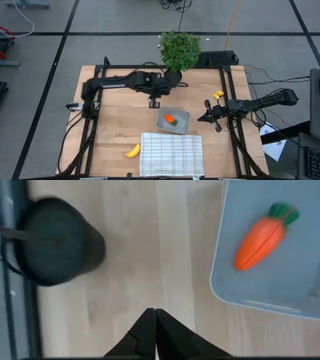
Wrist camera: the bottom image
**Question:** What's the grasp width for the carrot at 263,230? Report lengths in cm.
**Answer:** 3.8 cm

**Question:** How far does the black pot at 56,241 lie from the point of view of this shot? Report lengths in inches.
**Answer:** The black pot at 56,241 sits about 10.5 in away.

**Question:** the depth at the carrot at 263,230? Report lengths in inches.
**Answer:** It's about 9.3 in away.

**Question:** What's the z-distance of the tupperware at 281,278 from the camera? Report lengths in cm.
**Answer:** Depth: 25.9 cm.

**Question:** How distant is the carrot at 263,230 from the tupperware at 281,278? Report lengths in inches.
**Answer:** Approximately 2.9 in.

